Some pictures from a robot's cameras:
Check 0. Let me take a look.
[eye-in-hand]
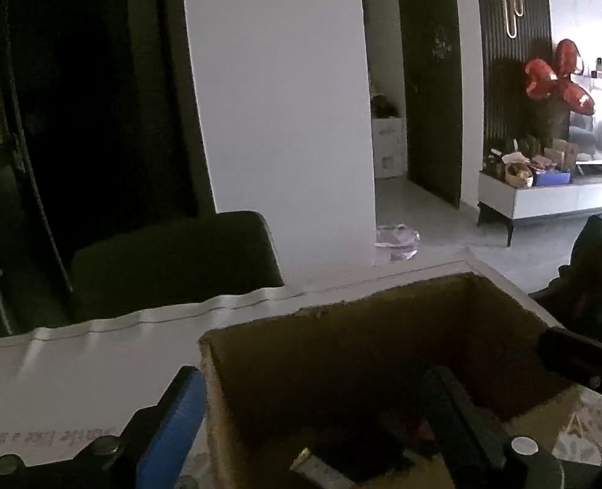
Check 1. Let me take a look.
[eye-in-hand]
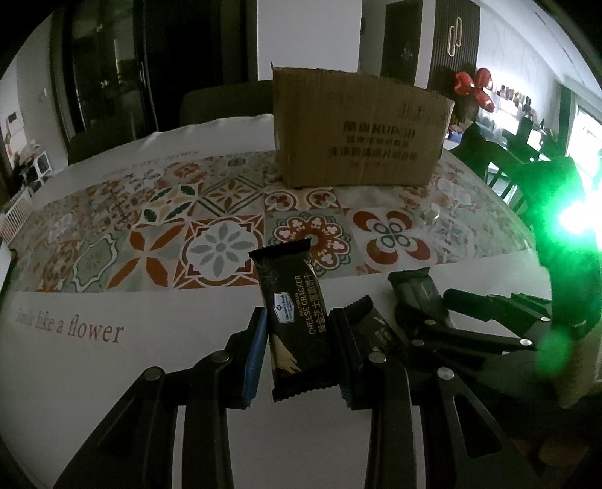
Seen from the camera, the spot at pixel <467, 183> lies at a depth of 0.35 m.
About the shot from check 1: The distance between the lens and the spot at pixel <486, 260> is 0.22 m.
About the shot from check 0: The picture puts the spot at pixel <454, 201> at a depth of 2.75 m.
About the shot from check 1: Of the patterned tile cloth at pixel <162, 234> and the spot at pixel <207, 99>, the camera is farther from the spot at pixel <207, 99>.
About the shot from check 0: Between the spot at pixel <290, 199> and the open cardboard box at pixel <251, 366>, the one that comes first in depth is the open cardboard box at pixel <251, 366>.
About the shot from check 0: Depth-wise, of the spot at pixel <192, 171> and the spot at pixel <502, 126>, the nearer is the spot at pixel <192, 171>.
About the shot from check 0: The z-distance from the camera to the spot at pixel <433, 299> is 0.29 m.
